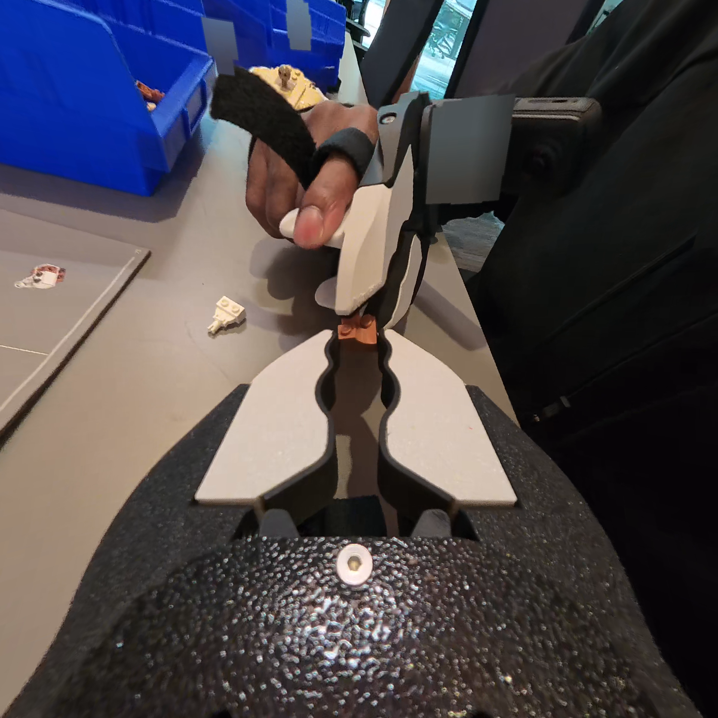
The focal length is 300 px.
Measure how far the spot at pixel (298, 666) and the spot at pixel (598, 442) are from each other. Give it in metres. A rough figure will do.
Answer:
0.21 m
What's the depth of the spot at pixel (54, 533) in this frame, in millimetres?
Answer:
119 mm
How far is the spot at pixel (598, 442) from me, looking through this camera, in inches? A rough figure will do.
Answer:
7 in
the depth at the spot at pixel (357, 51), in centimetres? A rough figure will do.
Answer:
143 cm
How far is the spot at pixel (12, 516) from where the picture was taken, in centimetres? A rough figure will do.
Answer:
12 cm
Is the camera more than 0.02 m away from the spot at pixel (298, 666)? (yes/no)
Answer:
yes
